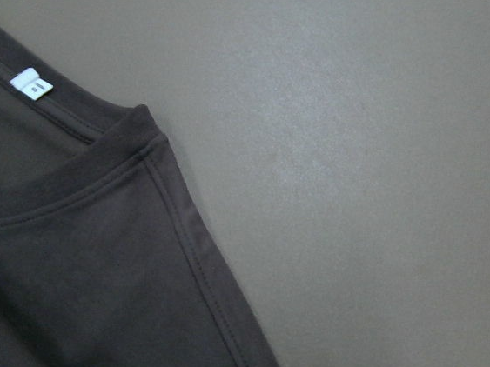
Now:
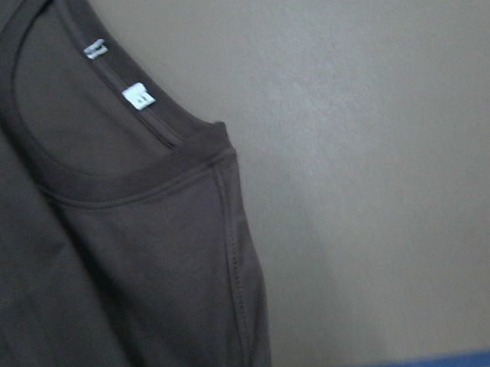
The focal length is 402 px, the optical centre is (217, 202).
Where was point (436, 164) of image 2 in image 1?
out of view
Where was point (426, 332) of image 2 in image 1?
out of view
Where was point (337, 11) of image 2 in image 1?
[388, 135]
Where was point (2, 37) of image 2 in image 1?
out of view
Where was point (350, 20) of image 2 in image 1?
[409, 149]
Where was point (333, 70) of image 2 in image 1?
[393, 237]
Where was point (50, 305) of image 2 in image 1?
out of view
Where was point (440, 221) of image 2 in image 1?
out of view
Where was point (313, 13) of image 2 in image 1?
[353, 138]
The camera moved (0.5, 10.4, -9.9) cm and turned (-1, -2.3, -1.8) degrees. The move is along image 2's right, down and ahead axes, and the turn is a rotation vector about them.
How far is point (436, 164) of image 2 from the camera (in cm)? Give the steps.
In image 1: out of view, so can't triangulate
Depth by eye ≈ 24.8 cm
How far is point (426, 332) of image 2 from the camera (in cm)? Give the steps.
In image 1: out of view, so can't triangulate
Depth by eye ≈ 21.7 cm
